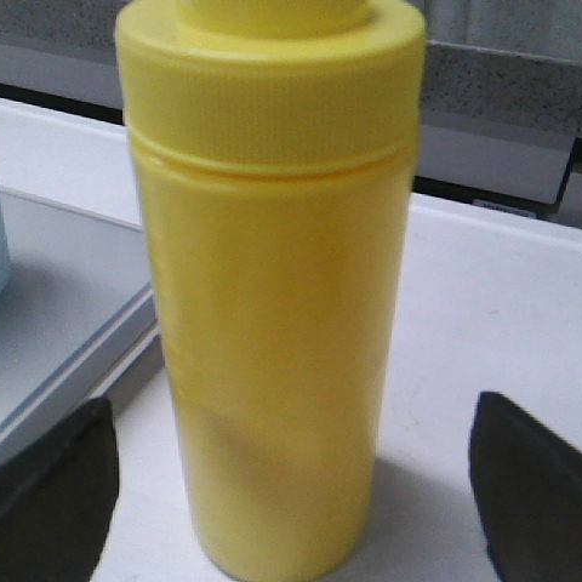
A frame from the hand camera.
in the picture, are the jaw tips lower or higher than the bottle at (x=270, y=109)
Lower

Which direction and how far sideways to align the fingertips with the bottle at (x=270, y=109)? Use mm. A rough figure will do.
Left by 7 mm

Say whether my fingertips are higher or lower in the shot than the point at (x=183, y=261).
Lower

